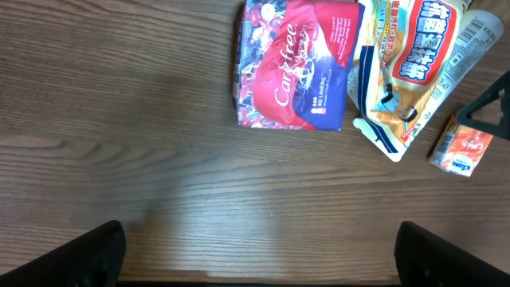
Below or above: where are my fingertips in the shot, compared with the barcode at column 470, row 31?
below
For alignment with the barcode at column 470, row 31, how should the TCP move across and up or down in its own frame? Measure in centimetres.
23.7 centimetres to the right, 6.0 centimetres up
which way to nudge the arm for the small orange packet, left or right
right
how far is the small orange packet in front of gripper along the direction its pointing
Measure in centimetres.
24.0 centimetres
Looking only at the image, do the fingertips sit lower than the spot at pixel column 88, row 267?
no
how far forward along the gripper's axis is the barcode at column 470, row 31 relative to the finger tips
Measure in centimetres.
23.8 centimetres
